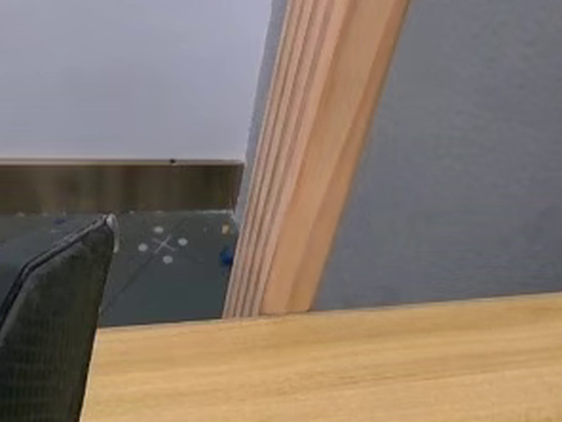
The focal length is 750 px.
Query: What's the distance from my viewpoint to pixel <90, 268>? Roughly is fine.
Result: ~0.09 m
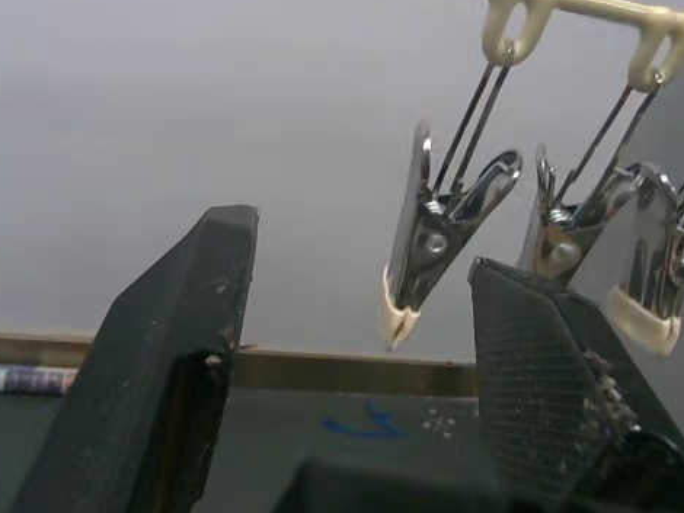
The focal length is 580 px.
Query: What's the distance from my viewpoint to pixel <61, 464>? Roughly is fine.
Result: ~0.07 m
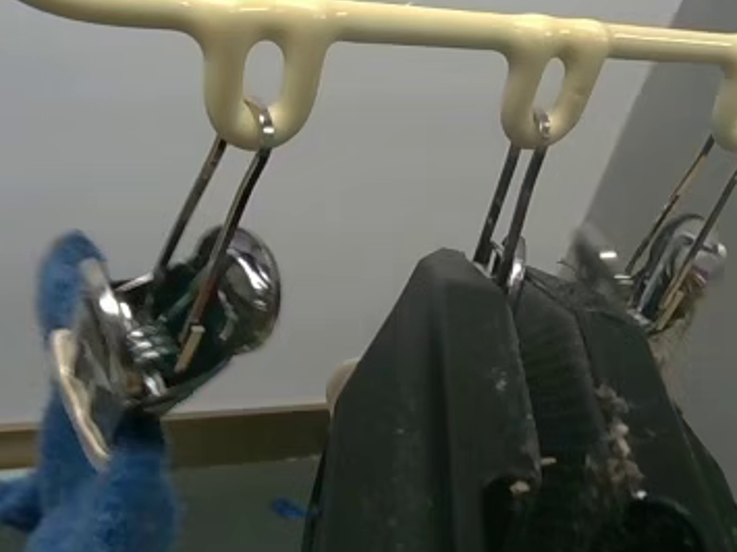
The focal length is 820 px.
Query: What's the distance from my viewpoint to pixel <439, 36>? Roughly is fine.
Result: ~0.09 m
